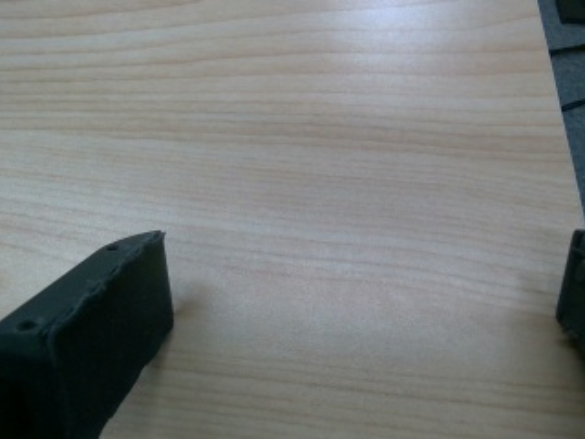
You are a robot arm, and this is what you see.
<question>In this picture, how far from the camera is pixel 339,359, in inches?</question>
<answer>Its depth is about 3.6 inches.</answer>
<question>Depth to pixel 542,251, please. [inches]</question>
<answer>It's 3.9 inches away.</answer>
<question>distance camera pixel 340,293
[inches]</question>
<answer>It's about 3.9 inches away.</answer>
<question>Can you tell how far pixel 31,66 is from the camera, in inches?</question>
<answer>That's 5.7 inches.</answer>
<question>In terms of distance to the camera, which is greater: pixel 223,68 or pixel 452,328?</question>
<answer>I think pixel 223,68.</answer>
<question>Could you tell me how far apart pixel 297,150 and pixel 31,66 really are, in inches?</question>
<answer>Best guess: 3.9 inches.</answer>
